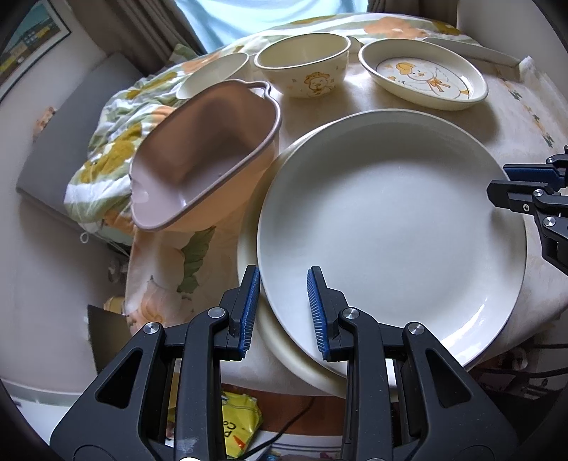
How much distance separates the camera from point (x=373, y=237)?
0.139 metres.
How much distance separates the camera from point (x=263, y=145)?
0.135 metres.
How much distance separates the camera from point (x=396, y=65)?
0.232 metres.
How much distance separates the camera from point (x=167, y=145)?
0.219 metres.
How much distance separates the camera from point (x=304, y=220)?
0.149 metres.
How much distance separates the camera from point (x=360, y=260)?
0.136 metres.
